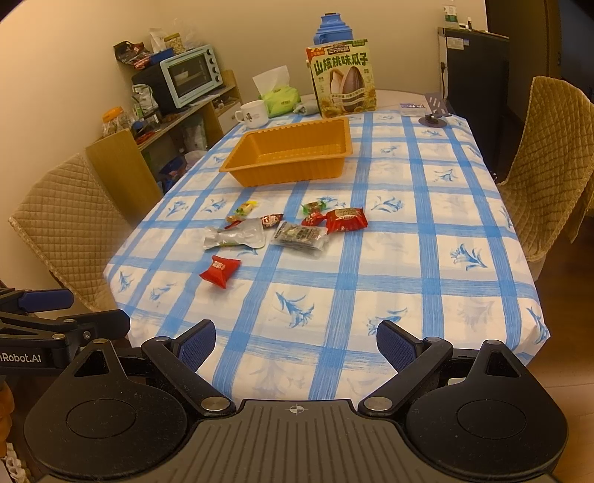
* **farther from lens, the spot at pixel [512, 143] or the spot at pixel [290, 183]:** the spot at pixel [512, 143]
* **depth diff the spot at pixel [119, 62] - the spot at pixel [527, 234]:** 29.1 cm
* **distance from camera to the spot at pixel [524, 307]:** 27.7 cm
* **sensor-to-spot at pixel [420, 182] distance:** 49.4 cm
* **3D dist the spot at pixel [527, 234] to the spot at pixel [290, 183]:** 87.2 cm
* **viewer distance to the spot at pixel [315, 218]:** 45.2 cm
